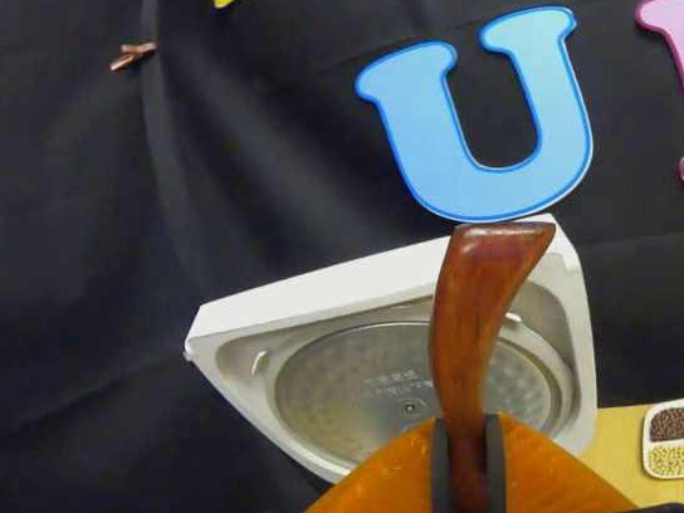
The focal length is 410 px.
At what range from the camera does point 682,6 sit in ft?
0.881

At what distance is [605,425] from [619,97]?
1.680ft

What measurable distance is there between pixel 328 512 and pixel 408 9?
62.4cm

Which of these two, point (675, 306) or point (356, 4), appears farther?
point (356, 4)

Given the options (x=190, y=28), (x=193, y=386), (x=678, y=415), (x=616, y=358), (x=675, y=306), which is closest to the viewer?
(x=678, y=415)

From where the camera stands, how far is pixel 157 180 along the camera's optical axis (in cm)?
71.8

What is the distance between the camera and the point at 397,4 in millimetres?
482

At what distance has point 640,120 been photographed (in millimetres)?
368

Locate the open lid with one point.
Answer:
[361,365]

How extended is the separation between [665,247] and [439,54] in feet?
1.432

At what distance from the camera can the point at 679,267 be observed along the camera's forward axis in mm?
399

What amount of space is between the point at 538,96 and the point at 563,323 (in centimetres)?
40.7

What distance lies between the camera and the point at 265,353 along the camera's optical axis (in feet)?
0.753

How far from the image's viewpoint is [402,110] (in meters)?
0.528

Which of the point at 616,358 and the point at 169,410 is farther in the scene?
the point at 169,410

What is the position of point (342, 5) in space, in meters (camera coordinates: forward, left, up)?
(0.516, 0.031, 0.435)

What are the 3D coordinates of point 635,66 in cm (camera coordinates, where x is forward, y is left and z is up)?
(34.4, -34.4, 27.3)

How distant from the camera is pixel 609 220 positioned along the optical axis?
17.26 inches
